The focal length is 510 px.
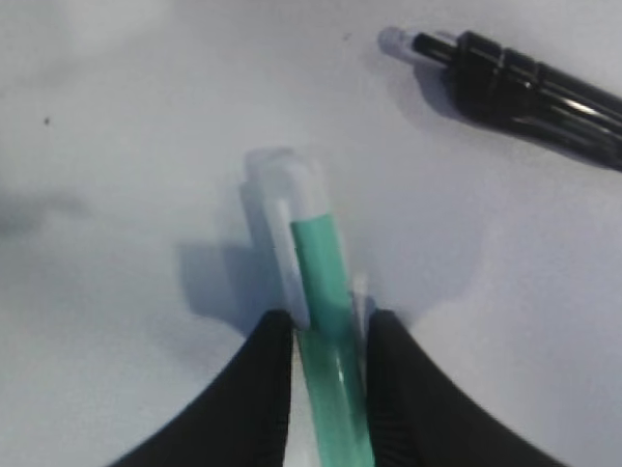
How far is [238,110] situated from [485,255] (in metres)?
0.07

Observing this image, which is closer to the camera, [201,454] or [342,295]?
[201,454]

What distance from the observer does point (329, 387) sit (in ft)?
0.38

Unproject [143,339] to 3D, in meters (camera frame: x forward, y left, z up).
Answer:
(0.123, 0.039, -0.025)

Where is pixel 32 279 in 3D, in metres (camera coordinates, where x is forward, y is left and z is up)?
(0.117, 0.063, -0.010)

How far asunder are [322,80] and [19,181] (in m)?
0.07

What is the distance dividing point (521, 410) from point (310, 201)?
0.08 metres

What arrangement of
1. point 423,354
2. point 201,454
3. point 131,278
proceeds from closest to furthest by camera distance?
1. point 201,454
2. point 423,354
3. point 131,278

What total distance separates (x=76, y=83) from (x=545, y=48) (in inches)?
3.94

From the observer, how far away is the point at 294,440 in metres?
0.13

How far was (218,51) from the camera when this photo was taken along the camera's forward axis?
4.18 inches

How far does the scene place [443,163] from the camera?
0.378 feet

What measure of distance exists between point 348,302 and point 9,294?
3.01 inches

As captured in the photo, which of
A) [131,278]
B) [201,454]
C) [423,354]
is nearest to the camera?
[201,454]

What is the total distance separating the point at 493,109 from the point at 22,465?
140 mm

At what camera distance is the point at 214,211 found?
11.5 centimetres

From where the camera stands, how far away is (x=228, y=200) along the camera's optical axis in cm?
11.5

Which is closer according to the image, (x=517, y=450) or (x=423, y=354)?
(x=517, y=450)

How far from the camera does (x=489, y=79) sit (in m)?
0.10

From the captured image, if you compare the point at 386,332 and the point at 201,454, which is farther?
the point at 386,332

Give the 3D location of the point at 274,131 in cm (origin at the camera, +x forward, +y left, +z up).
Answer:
(11.1, 0.8, 2.2)

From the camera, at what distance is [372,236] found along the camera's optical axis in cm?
11.9

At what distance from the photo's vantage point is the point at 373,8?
10.5cm
